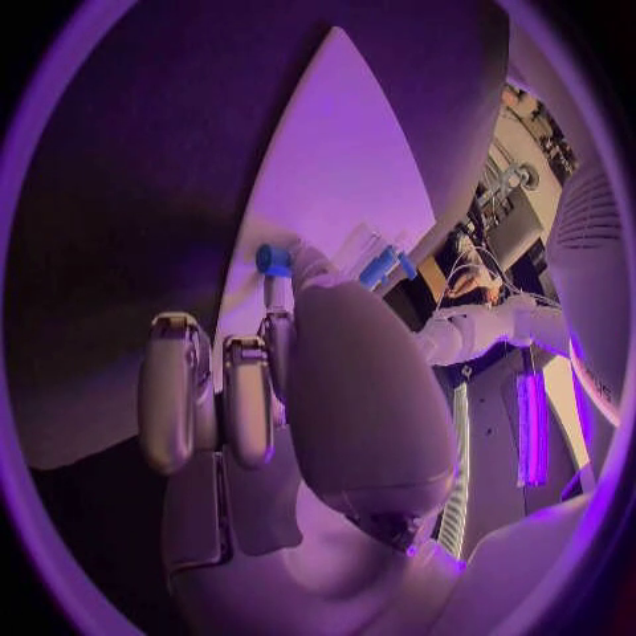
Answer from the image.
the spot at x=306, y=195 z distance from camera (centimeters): 9.5
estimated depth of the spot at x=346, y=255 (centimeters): 17.2
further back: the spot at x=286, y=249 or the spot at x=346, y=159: spot at x=286, y=249
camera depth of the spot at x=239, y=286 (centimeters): 12.1
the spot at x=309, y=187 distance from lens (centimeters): 9.1
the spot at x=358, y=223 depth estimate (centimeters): 14.9
